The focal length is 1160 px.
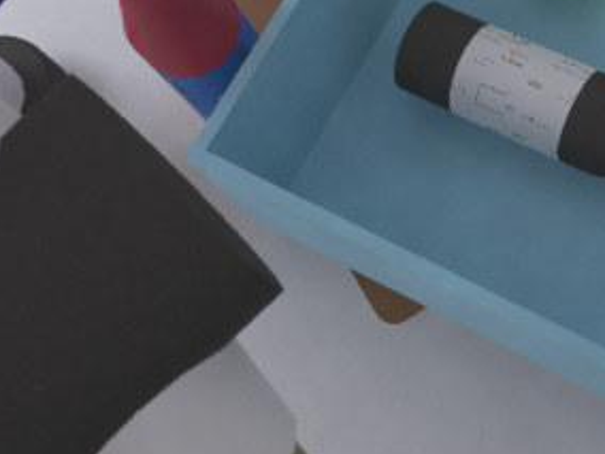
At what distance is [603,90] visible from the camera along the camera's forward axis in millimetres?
658

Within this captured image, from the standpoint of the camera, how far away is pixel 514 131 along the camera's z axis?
68.7 cm

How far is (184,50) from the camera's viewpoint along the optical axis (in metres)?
0.647

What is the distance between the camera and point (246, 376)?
321mm

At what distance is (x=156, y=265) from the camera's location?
27.7 cm

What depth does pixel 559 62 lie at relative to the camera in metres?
0.675
